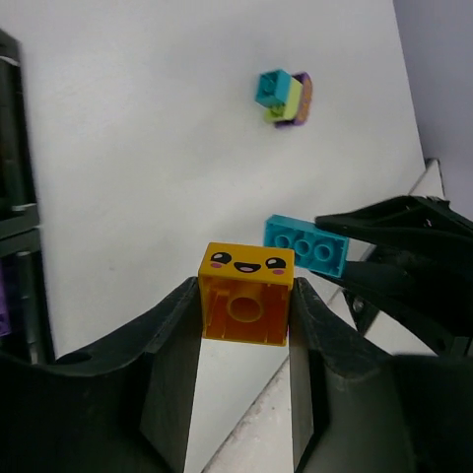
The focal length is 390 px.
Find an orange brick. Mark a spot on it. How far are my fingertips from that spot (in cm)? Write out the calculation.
Where the fingertips would meet: at (242, 286), depth ≈ 14.9 cm
Orange brick: at (243, 296), depth ≈ 13.5 cm
Forward = object depth - fingertip depth = 13.5 - 14.9 = -1.4 cm
Right of the fingertips ≈ 0.1 cm
Down from the fingertips ≈ 0.2 cm
Straight-line distance = √(forward² + right² + down²) = √((-1.4)² + 0.1² + 0.2²) = 1.4 cm
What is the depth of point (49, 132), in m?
0.288
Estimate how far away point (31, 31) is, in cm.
27.1
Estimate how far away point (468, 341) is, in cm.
24.2
